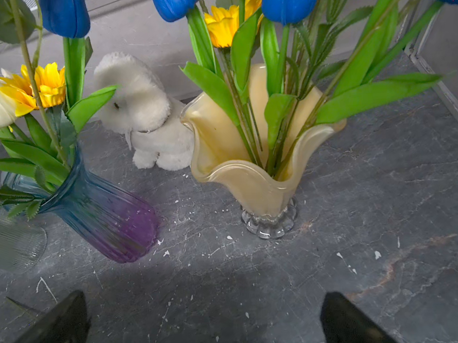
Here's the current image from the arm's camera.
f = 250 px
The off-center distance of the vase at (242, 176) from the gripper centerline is 1.1 inches right.
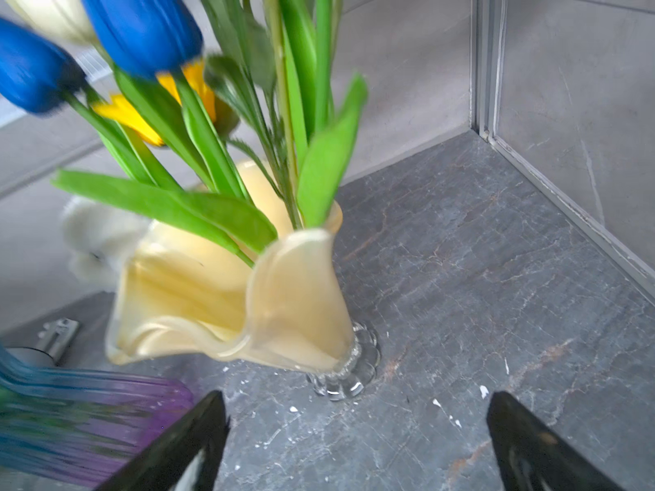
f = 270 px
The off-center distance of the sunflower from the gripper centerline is 5.3 inches left.
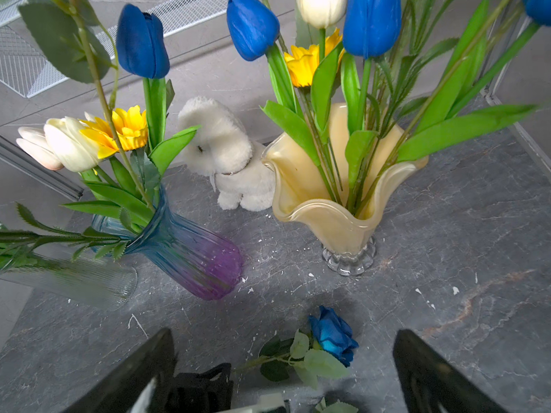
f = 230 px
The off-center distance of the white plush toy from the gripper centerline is 4.1 inches left.
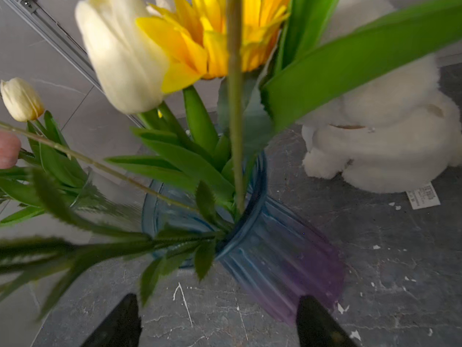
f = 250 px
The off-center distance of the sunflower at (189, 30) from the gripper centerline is 0.6 inches left.
